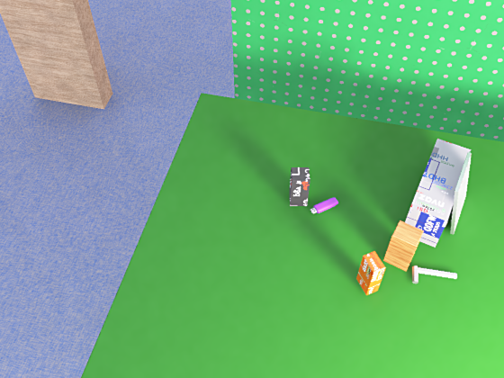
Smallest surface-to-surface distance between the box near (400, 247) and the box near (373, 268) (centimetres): 3.1
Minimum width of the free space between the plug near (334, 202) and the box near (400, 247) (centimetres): 9.5
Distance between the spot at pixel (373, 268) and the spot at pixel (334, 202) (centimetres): 14.7
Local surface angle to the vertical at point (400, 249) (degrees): 0
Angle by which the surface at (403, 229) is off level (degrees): 0
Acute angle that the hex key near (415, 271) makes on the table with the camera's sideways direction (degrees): 11
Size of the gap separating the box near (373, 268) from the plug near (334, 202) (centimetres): 11.0
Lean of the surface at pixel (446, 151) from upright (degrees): 90
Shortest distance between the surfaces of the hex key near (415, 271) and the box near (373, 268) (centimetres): 4.8
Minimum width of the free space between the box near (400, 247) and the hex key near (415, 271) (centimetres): 0.5
